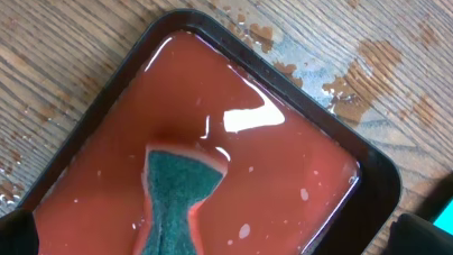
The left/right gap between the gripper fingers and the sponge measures 0.7 in to the left.
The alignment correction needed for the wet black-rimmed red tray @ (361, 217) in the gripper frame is 4.0 in to the right and 4.4 in down.
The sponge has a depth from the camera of 8.7 in.
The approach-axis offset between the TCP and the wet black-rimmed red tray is 4.7 in.
